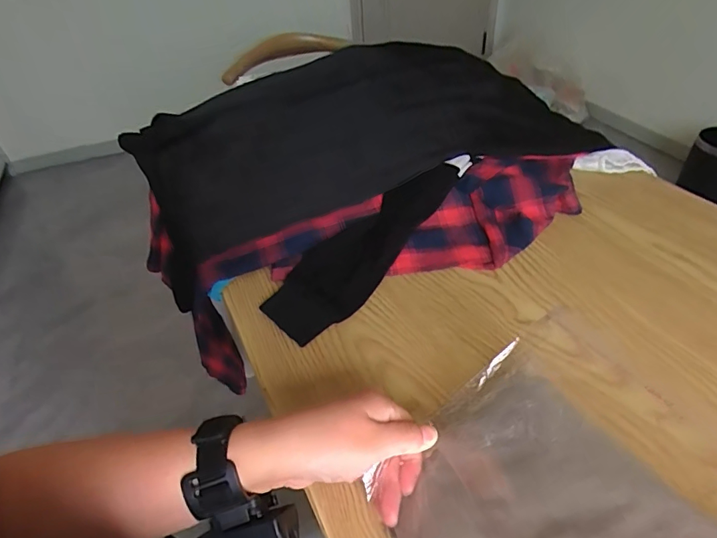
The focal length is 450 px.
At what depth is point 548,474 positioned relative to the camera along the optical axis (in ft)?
0.969

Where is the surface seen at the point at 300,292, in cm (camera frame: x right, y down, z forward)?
(-6.4, 2.6, 49.7)

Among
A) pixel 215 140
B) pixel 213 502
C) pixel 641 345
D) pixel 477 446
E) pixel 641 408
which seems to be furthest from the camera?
pixel 215 140

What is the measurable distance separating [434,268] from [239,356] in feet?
1.175

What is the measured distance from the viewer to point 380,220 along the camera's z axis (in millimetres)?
549

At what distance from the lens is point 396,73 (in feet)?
2.267

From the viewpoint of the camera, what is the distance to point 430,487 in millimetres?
314

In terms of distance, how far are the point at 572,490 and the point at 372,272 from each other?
0.283 meters

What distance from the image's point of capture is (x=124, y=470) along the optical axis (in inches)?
11.26

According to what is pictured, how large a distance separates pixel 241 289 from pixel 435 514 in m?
0.318

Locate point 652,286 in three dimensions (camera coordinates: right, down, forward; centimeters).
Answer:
(31.1, 1.9, 47.8)

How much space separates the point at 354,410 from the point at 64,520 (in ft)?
0.627

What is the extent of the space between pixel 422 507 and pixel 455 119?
504 mm

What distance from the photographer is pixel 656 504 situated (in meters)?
0.277

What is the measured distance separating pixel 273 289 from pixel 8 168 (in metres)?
2.364

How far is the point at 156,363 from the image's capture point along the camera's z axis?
55.88 inches

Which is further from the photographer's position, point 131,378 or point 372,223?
point 131,378

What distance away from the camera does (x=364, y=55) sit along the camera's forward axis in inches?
29.53

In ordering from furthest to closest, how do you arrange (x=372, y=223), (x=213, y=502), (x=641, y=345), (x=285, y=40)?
(x=285, y=40) → (x=372, y=223) → (x=641, y=345) → (x=213, y=502)

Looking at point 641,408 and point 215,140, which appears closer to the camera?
point 641,408

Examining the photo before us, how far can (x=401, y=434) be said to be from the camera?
312 millimetres

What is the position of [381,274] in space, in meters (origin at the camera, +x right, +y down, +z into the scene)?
(0.026, 0.006, 0.506)

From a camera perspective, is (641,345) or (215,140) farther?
(215,140)
